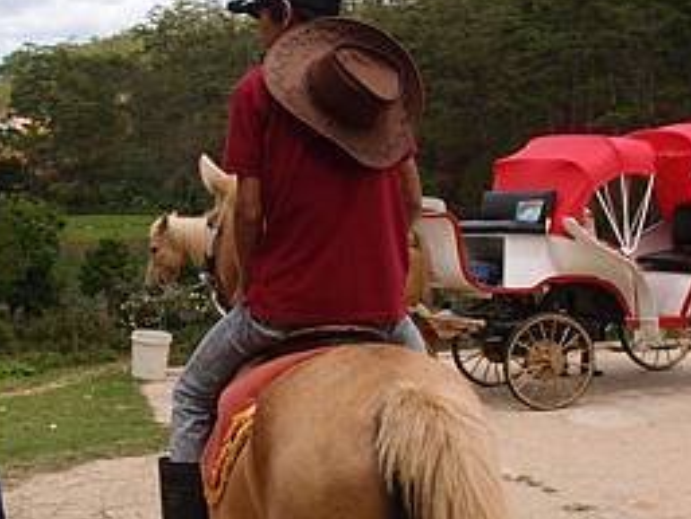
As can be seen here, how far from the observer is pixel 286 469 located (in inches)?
113

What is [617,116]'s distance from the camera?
32991mm

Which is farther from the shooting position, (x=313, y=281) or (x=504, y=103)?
(x=504, y=103)

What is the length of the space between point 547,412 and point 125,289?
877 cm

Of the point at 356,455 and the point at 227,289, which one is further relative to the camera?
the point at 227,289

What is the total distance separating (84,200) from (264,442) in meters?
41.6

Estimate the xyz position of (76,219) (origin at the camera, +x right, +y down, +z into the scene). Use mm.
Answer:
(-8185, -1226, 37645)

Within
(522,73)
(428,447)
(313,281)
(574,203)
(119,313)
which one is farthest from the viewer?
(522,73)

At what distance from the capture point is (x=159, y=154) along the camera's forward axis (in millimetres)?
43349

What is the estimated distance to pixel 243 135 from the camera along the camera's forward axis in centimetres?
323

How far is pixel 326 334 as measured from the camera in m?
3.34

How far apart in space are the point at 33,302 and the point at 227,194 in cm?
1433

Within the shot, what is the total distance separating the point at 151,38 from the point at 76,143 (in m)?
7.44

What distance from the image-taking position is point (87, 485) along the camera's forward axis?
24.4 ft

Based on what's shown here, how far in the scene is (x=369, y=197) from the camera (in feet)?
10.8

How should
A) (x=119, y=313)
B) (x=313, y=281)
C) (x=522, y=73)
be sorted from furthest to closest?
(x=522, y=73) → (x=119, y=313) → (x=313, y=281)

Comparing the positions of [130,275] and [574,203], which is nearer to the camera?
[574,203]

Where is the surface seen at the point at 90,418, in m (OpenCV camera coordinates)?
(-2.06, 1.28, 9.96)

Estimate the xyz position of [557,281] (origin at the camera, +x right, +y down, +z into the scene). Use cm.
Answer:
(175, 18, 1020)

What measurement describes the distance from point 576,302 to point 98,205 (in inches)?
1360

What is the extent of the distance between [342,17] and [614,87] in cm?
3241

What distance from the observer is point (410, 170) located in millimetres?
3496

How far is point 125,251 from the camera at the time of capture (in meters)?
18.5
